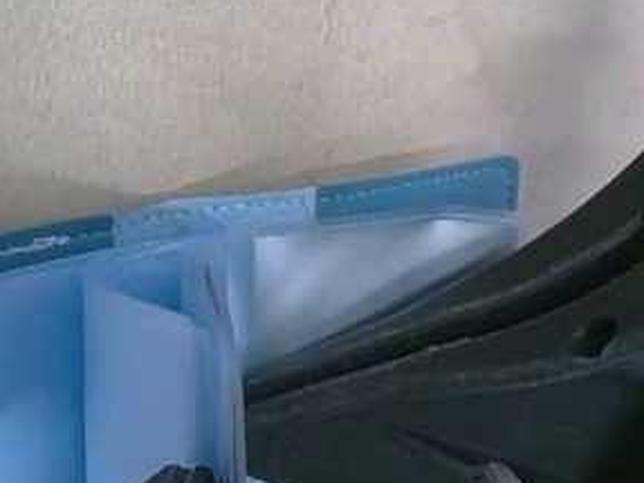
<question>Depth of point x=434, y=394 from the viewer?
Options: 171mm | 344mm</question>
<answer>171mm</answer>
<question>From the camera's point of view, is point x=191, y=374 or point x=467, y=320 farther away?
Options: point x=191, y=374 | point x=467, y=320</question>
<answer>point x=467, y=320</answer>
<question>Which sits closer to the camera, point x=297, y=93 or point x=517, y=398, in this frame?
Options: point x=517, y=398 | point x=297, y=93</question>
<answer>point x=517, y=398</answer>
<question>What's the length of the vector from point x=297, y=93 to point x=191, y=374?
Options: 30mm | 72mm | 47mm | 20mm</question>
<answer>72mm</answer>
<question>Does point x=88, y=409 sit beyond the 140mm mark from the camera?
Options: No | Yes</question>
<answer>Yes</answer>
